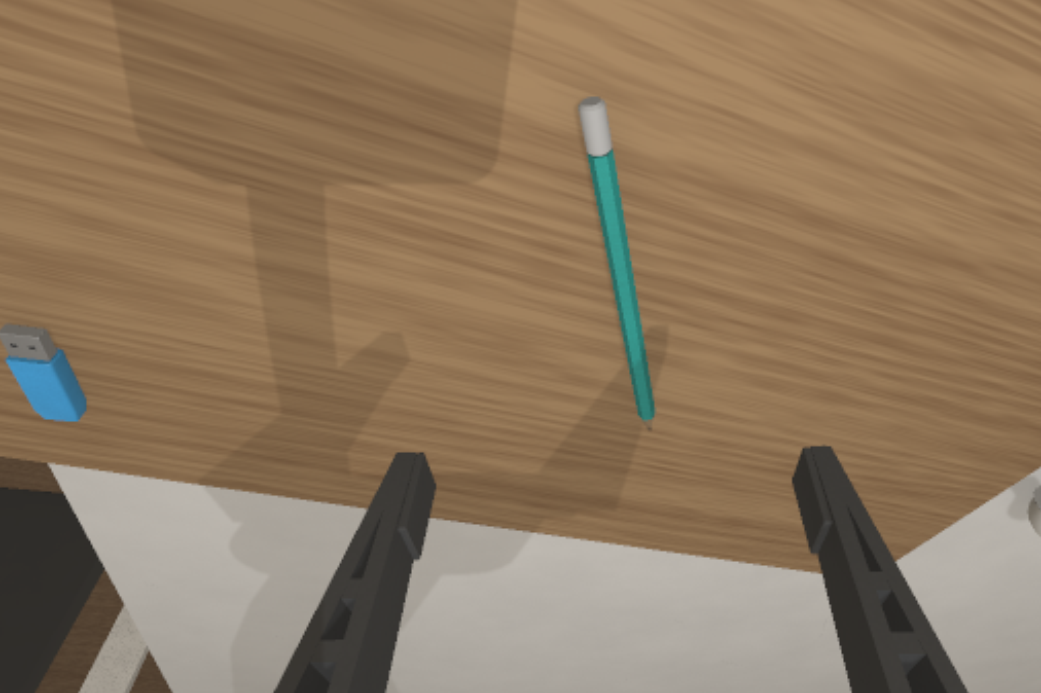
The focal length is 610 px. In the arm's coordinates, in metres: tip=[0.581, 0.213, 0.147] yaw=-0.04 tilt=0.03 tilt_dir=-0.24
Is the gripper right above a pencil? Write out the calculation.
Pencil: at (618, 247)
Going straight down, the gripper lands at: (600, 229)
Offset right in the image: about 0.005 m
Offset up in the image: about -0.002 m
Image right, in the arm's axes = (cos(yaw), sin(yaw)) = (cos(-0.04), sin(-0.04)) = (0.999, -0.040)
Image up, in the arm's axes = (-sin(yaw), cos(yaw)) = (0.040, 0.999)
Move = offset right * image right + offset up * image up = 0.005 * (0.999, -0.040) + (-0.002) * (0.040, 0.999) = (0.005, -0.002) m
Target = tip + move = (0.581, 0.213) + (0.005, -0.002) = (0.586, 0.211) m
Length of the move = sqrt(0.005^2 + (-0.002)^2) = 0.005 m
Lined up (within 0.02 m)? 0.005 < 0.02, so yes
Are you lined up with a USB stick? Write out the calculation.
USB stick: at (44, 373)
Going straight down, the gripper lands at: (600, 229)
Offset right in the image: about -0.194 m
Offset up in the image: about -0.046 m
Image right, in the arm's axes = (cos(yaw), sin(yaw)) = (cos(-0.04), sin(-0.04)) = (0.999, -0.040)
Image up, in the arm's axes = (-sin(yaw), cos(yaw)) = (0.040, 0.999)
Move = offset right * image right + offset up * image up = -0.194 * (0.999, -0.040) + (-0.046) * (0.040, 0.999) = (-0.196, -0.038) m
Target = tip + move = (0.581, 0.213) + (-0.196, -0.038) = (0.385, 0.175) m
Length of the move = sqrt((-0.196)^2 + (-0.038)^2) = 0.200 m
Lined up (within 0.02 m)? 0.200 >= 0.02, so no
